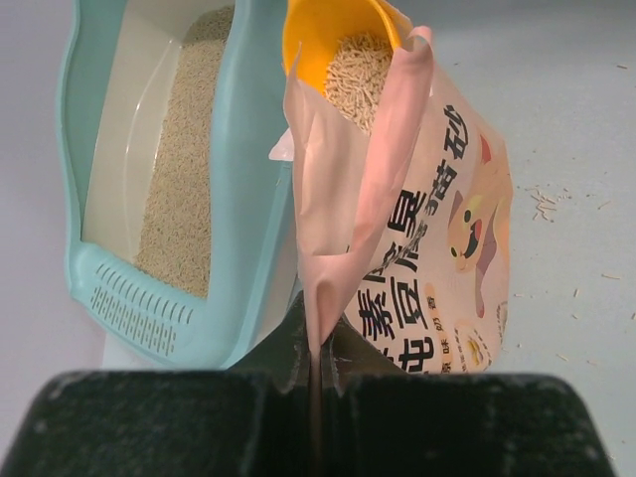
The range from the camera to the surface at (522, 85) is 33.9 cm.
Seen from the camera, the surface at (545, 208) lies at a depth of 32.8 cm.
Along the camera's viewing axis, the surface at (405, 280) is 16.8 cm out.
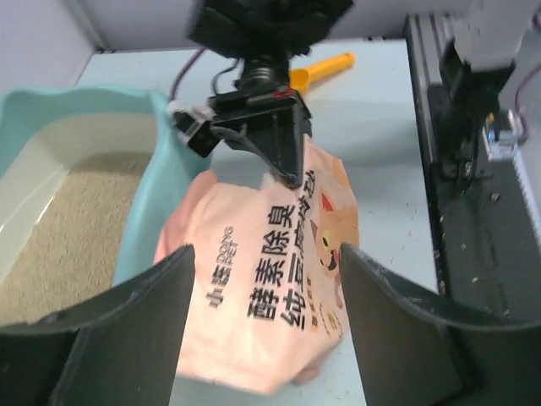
The range from the camera to the surface at (262, 370) is 23.3 cm.
Seen from the camera, the surface at (202, 84) lies at a depth of 66.9 cm.
Along the camera's viewing axis, the surface at (298, 124) is 32.2 cm out.
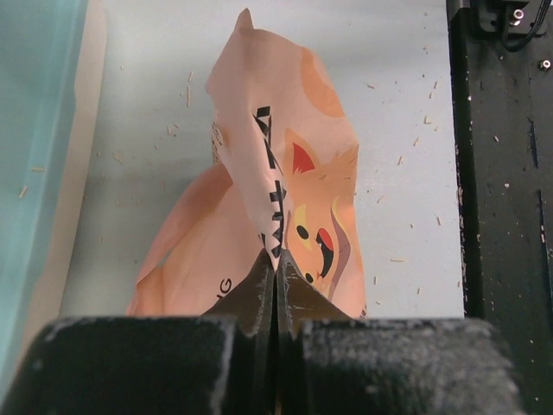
The range from the camera to the surface at (454, 157) is 32.0 cm.
Seen from the camera, the surface at (412, 227) lies at a depth of 30.7 cm.
Along the camera's viewing axis, the surface at (92, 169) is 30.1 cm out.
